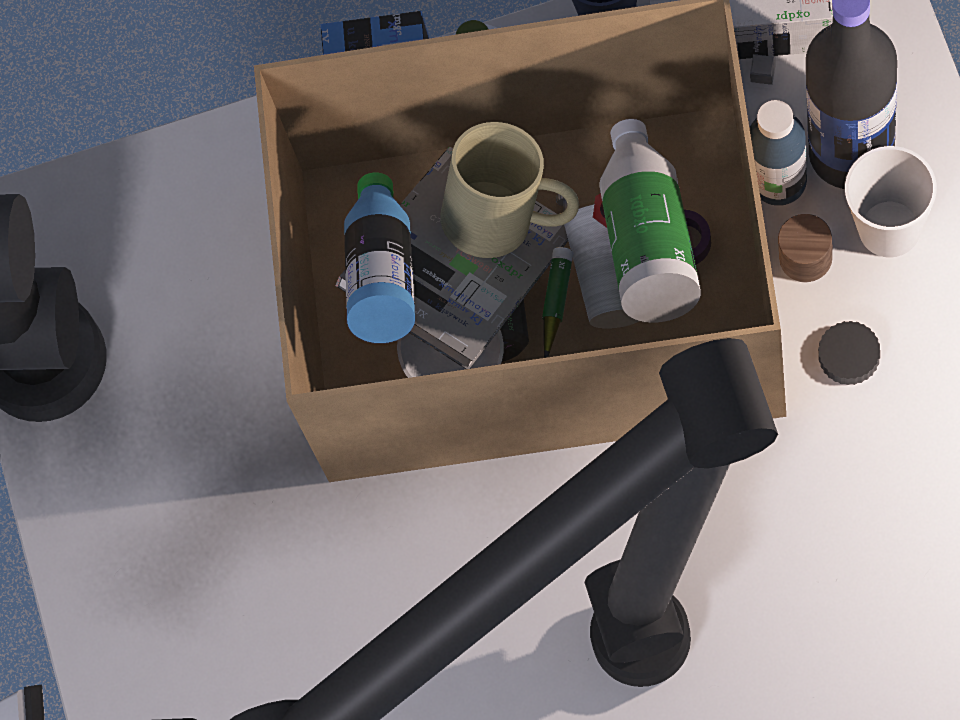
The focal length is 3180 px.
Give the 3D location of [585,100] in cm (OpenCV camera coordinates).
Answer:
(9.3, -22.8, 278.8)

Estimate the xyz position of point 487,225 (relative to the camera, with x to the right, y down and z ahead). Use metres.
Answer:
(0.006, -0.112, 2.646)

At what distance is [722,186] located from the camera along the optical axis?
9.217ft

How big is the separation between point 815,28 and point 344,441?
562 millimetres

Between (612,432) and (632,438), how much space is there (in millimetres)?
534

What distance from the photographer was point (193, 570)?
2.75 m

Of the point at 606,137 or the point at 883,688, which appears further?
the point at 606,137

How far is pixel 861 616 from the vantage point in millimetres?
2669

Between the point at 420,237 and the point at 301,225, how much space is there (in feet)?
0.49

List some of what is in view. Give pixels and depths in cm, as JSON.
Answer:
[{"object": "cup", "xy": [890, 198], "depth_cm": 278.1}]

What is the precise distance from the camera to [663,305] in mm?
2573

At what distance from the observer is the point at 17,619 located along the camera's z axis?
3.49 metres

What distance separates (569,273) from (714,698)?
0.38 meters

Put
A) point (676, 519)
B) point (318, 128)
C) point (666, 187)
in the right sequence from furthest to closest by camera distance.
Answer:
point (318, 128) → point (666, 187) → point (676, 519)

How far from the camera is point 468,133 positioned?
2639mm

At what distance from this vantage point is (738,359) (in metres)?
2.17

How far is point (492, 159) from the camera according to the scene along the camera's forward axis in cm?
269.2
